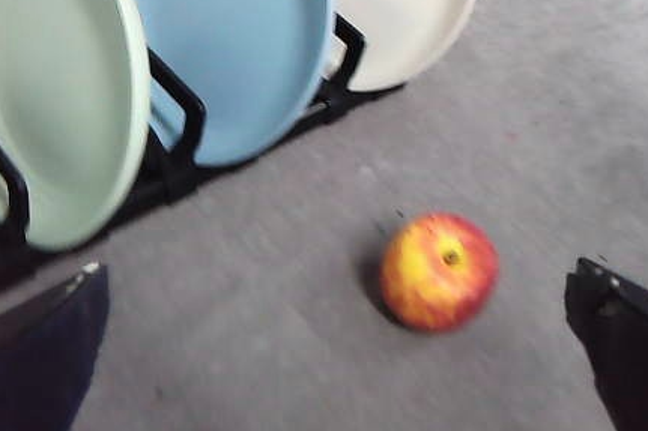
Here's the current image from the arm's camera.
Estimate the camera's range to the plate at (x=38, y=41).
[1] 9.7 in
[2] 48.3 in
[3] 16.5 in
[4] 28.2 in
3
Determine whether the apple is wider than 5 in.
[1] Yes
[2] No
2
